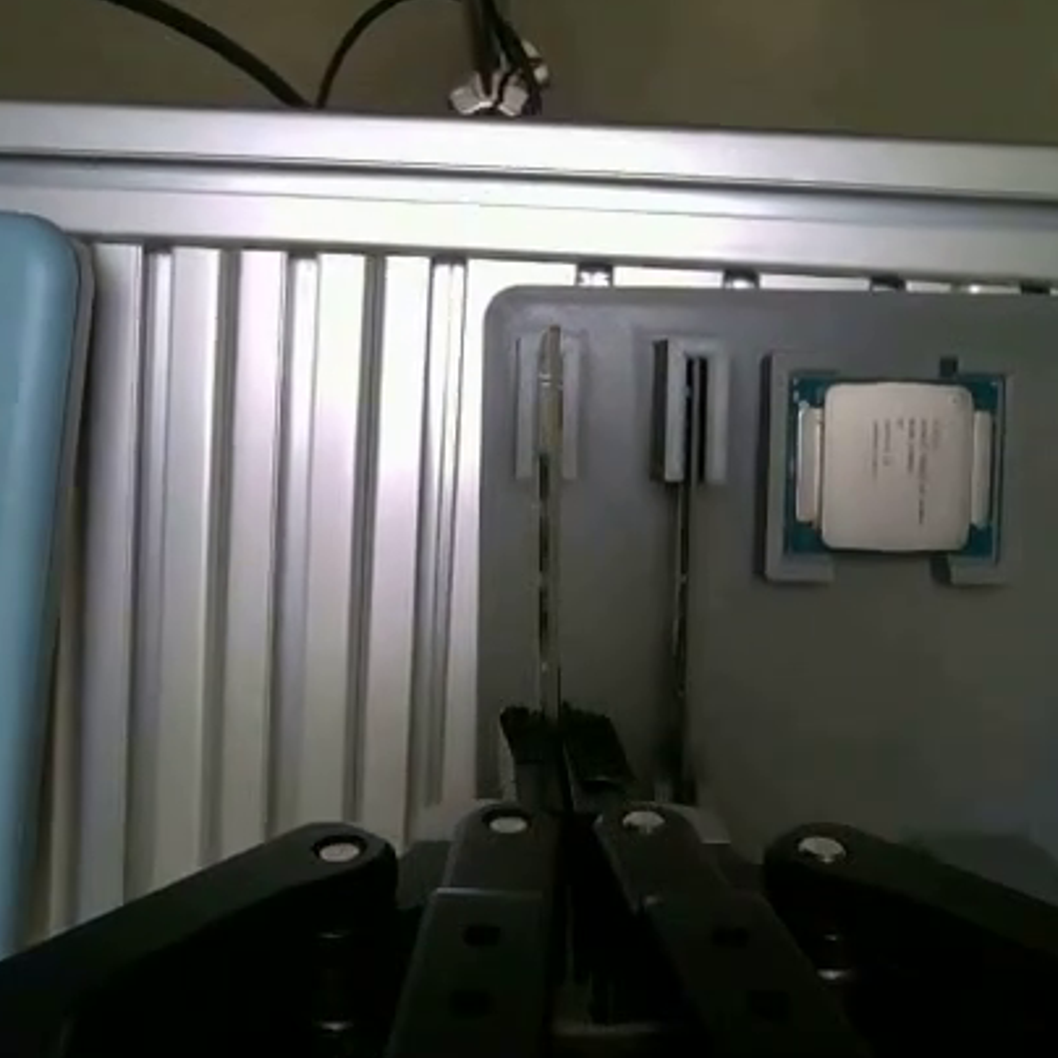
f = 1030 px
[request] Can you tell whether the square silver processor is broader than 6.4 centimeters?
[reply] nope
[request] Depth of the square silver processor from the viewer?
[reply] ~25.8 centimeters
